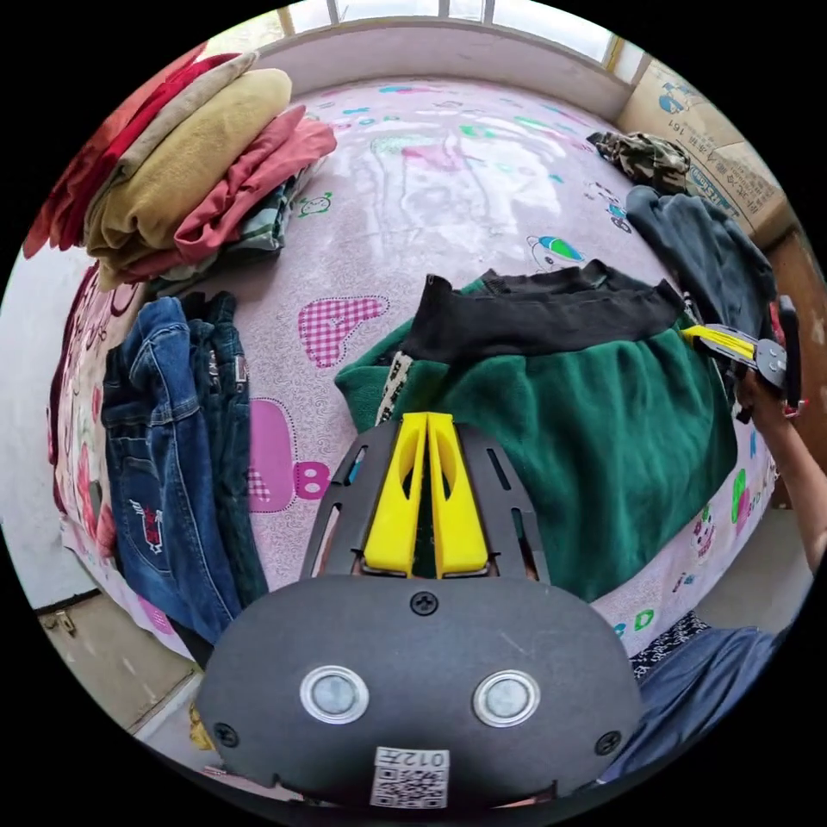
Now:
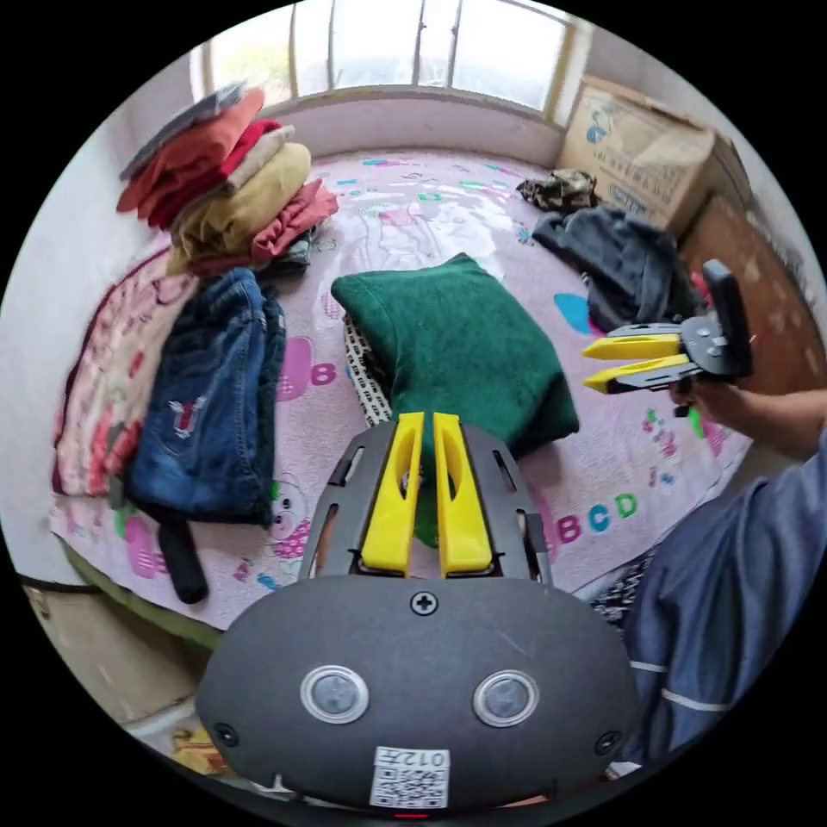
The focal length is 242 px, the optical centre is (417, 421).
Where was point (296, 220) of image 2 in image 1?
[256, 176]
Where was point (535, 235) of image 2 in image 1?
[630, 216]
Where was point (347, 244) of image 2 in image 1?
[350, 200]
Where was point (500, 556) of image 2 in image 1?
on the gripper
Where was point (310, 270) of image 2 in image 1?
[286, 253]
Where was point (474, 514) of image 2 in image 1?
moved
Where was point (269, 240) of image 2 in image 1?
[205, 224]
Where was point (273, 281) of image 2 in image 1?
[232, 276]
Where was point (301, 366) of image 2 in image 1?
[279, 459]
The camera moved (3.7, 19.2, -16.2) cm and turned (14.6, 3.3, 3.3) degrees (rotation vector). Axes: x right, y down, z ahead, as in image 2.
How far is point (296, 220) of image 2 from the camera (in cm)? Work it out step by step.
Same point in image 1: (256, 176)
Lens distortion: too large to triangulate
Estimated depth ≈ 37.5 cm
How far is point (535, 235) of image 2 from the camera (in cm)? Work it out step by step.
Same point in image 1: (630, 216)
Lens distortion: too large to triangulate
Estimated depth ≈ 53.1 cm
